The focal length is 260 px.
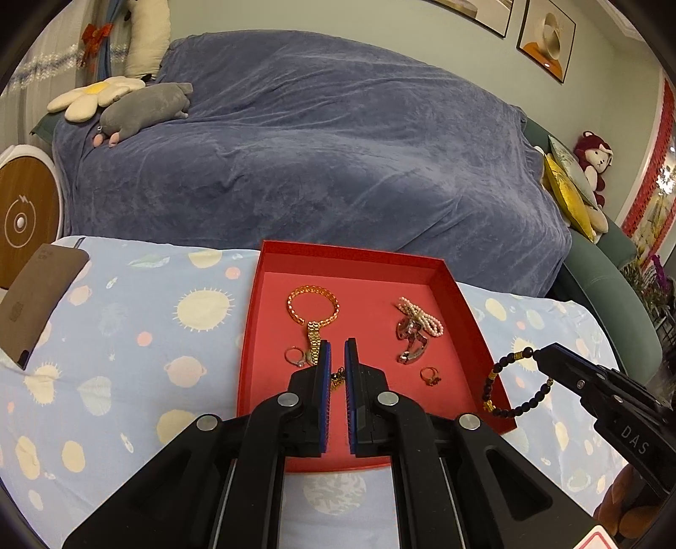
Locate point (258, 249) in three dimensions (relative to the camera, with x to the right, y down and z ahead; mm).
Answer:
(-245, -105, 766)

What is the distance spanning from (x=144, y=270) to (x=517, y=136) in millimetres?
1704

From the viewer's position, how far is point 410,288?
0.356 metres

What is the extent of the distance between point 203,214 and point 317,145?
412 millimetres

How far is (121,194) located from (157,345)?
2.452 feet

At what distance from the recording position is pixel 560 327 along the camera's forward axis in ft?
1.235

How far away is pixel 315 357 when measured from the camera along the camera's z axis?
0.807ft

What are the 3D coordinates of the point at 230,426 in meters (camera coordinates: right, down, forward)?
(-0.034, 0.045, 0.069)

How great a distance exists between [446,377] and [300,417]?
239mm

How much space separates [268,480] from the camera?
0.147ft

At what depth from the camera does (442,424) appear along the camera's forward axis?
69mm

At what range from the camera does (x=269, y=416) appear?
0.227ft

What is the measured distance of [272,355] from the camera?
0.244m

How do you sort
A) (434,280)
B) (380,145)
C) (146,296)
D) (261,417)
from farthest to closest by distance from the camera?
(380,145) → (434,280) → (146,296) → (261,417)

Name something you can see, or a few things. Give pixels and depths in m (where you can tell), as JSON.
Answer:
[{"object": "brown notebook", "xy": [34, 304]}, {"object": "red tray", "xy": [451, 310], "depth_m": 0.313}, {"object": "planet-print tablecloth", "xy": [127, 359], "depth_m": 0.191}]

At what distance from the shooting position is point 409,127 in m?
0.929

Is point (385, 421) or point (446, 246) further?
point (446, 246)

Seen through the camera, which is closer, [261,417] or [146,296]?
[261,417]
